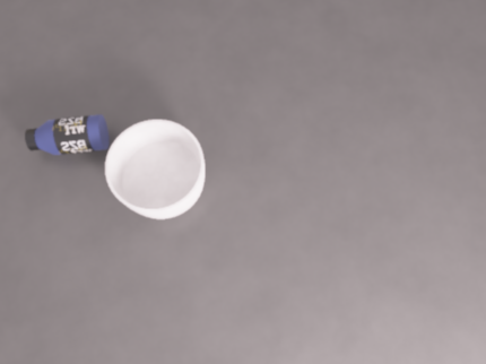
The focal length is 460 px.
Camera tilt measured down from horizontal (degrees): 71
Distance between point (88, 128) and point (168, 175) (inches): 5
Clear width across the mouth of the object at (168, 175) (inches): 5
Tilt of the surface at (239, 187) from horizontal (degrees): 0
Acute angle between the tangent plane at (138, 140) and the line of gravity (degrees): 7
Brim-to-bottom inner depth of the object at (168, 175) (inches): 2
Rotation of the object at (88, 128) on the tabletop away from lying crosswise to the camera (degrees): 6
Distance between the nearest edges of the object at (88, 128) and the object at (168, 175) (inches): 1
